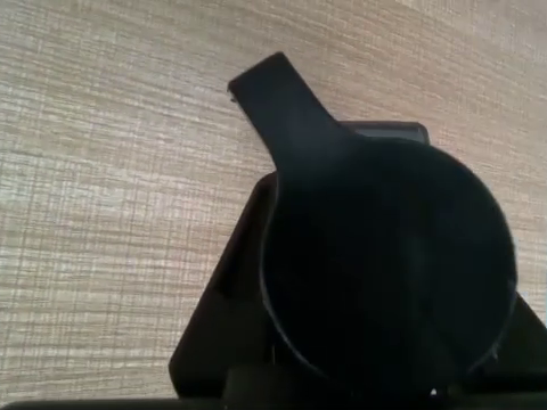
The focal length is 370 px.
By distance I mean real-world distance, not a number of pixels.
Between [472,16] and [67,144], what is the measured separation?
238 mm

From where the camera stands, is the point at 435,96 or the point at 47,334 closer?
the point at 47,334

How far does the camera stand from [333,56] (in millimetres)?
190

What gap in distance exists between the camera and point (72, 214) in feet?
0.50

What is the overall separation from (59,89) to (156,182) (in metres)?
0.05

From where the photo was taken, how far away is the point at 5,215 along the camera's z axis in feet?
0.47

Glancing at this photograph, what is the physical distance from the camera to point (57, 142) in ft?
0.49

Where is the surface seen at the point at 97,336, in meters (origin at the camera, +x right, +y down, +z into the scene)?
(-0.069, 0.052, 0.153)

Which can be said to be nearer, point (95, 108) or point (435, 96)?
point (95, 108)

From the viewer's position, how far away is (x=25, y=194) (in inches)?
5.77

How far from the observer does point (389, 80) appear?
0.20 metres

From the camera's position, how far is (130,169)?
0.16m

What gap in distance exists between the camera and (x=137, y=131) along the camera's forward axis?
160mm

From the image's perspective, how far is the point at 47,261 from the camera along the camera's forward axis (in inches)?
5.85

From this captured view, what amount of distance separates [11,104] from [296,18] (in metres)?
0.13

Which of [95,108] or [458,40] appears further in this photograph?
[458,40]

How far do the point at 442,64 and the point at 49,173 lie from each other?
0.21 metres

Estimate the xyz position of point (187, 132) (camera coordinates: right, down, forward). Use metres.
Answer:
(-0.037, -0.032, 0.166)

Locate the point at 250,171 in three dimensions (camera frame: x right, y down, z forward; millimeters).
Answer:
(-10, -16, 176)

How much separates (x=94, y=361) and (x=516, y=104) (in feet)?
0.94

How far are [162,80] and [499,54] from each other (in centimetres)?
21.6
